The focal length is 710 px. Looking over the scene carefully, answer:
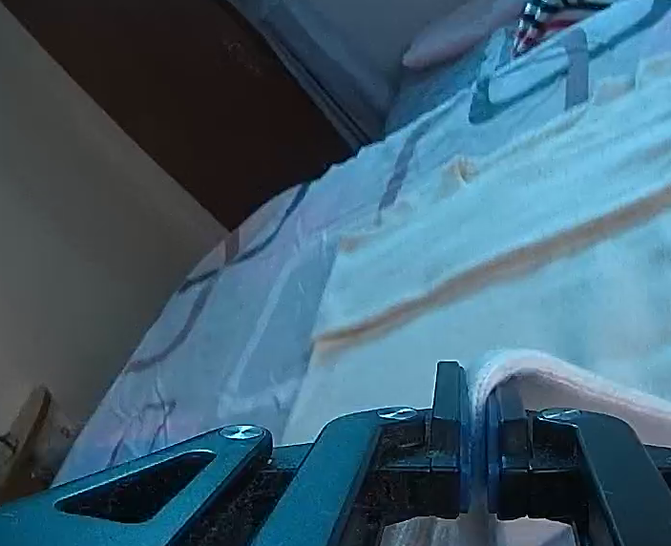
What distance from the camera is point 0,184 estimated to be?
2.675 meters

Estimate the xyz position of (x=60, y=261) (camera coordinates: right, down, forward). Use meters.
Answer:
(-1.130, -0.029, 2.765)

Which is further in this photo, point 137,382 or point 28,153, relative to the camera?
point 28,153

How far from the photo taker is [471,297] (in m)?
0.489

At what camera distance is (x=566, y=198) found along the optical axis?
1.575ft

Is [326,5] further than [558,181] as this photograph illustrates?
Yes

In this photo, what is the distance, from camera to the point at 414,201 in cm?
69.0

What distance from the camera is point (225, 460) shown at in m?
0.087

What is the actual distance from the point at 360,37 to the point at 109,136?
1298 mm

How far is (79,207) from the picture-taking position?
290.4 cm

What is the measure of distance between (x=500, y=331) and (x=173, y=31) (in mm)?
2507

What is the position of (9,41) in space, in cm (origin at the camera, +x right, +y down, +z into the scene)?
(-150.8, -97.7, 284.7)

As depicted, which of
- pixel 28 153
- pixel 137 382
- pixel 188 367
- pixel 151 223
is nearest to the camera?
pixel 188 367

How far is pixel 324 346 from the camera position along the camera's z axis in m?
0.606

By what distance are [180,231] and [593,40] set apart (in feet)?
8.923

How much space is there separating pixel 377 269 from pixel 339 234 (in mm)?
171

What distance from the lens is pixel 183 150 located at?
306.7 cm

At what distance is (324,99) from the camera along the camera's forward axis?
2.493 metres

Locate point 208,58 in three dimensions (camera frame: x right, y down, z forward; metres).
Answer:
(-0.516, -0.818, 2.674)

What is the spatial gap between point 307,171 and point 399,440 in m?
2.815

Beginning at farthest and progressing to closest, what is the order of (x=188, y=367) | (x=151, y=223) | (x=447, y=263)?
(x=151, y=223) > (x=188, y=367) > (x=447, y=263)

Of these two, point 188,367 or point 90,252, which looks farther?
point 90,252

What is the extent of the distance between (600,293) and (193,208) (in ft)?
9.853
